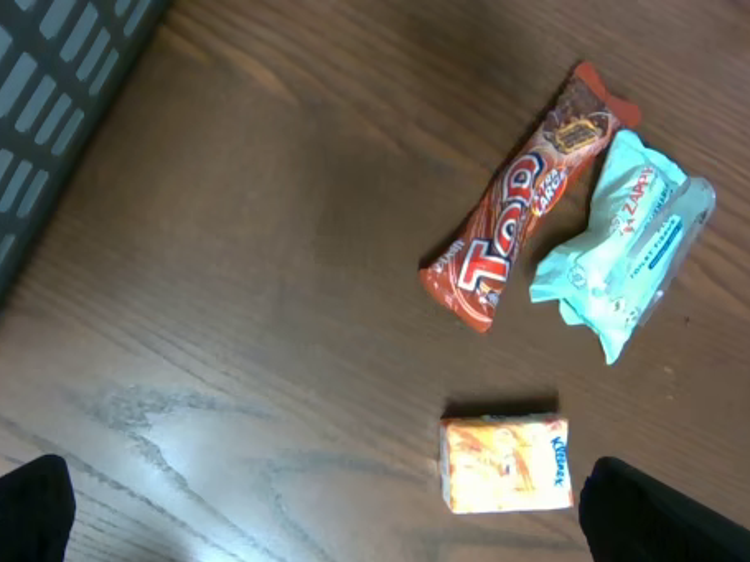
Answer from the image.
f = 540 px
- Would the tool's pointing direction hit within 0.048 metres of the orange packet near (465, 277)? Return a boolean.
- false
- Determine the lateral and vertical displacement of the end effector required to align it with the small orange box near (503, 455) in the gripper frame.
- The gripper should go 10.3 centimetres to the right and 14.5 centimetres down.
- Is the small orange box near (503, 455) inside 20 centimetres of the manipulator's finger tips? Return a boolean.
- false
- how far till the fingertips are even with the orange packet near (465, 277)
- That'd be 21.6 centimetres.
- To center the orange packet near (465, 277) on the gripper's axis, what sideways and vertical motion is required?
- To line the gripper up with the orange packet near (465, 277) in its own frame, it should move 8.2 centimetres to the right and 5.5 centimetres down.
